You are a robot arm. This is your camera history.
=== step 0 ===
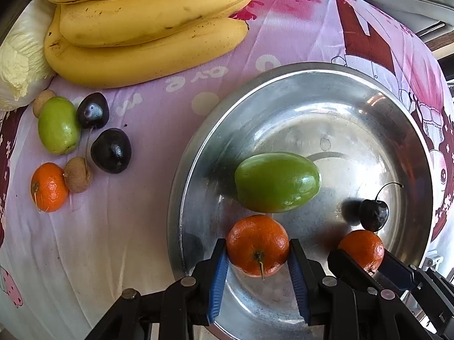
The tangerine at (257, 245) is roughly 3.7 centimetres across.
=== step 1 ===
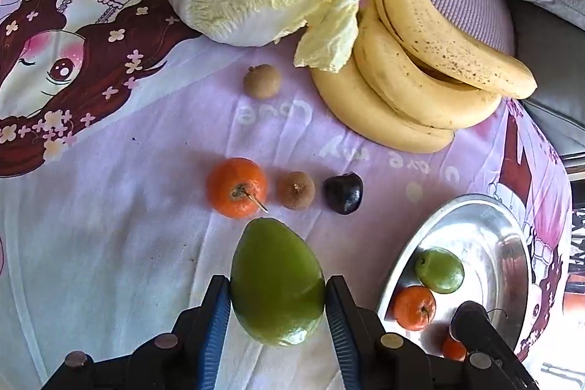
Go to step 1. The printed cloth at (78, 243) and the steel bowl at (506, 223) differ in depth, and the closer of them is the printed cloth.
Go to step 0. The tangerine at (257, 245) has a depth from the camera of 10.4 centimetres.
